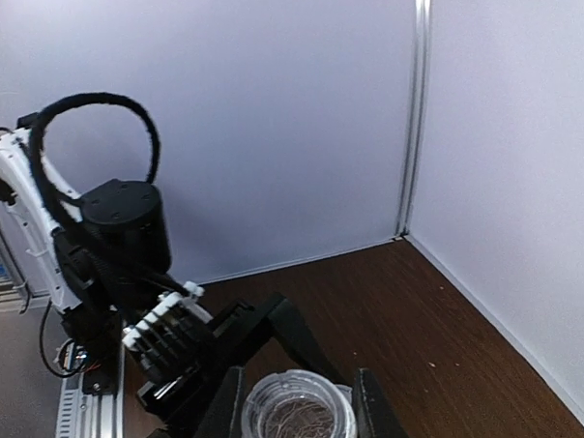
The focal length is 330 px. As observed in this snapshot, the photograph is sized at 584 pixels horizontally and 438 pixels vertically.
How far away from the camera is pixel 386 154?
2.501ft

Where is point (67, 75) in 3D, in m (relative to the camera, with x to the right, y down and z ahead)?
(-0.411, -0.258, 0.461)

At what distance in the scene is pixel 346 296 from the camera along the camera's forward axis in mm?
662

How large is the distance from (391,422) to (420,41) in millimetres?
764

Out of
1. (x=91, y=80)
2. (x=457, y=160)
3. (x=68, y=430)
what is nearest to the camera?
(x=68, y=430)

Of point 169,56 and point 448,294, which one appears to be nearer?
point 169,56

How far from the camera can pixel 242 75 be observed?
0.574 meters

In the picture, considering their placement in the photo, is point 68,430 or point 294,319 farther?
point 68,430

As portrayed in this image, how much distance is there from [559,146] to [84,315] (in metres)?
0.806

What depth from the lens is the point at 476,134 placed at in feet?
1.869

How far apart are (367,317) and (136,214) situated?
522 millimetres

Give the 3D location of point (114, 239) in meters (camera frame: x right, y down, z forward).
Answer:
(-0.113, 0.013, 0.189)

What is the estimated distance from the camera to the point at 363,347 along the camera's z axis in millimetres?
547

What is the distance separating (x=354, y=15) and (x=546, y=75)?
0.389m

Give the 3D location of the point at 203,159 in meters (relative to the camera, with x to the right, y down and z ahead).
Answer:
(-0.176, -0.119, 0.631)

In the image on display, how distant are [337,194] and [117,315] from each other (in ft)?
1.857

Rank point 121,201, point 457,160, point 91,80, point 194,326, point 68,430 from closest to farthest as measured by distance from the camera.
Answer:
point 194,326
point 121,201
point 68,430
point 91,80
point 457,160

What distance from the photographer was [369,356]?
52.9 cm

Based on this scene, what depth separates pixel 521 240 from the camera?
50.4 cm

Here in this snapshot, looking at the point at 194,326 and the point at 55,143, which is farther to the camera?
the point at 55,143

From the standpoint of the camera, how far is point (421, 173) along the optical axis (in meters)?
0.778

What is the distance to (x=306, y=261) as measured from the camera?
780 millimetres

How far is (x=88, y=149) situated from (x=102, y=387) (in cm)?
43.8
